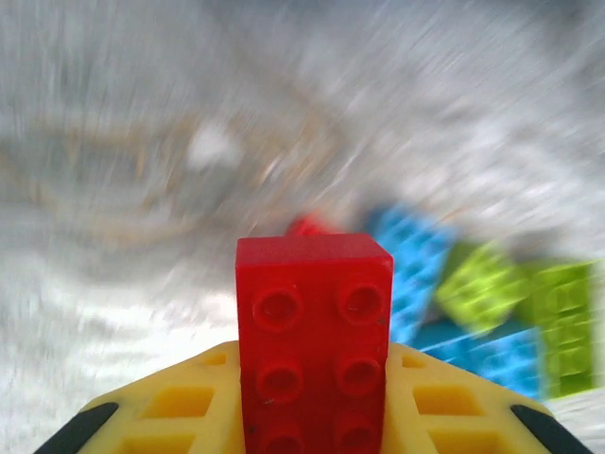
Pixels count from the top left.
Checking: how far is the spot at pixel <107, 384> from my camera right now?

roughly 15.1 centimetres

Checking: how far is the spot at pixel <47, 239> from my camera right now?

roughly 14.3 centimetres

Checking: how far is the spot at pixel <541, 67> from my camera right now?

roughly 18.8 centimetres

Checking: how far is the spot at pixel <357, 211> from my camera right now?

roughly 17.1 centimetres

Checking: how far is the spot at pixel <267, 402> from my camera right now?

roughly 6.3 centimetres

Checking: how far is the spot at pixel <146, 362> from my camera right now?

roughly 15.4 centimetres

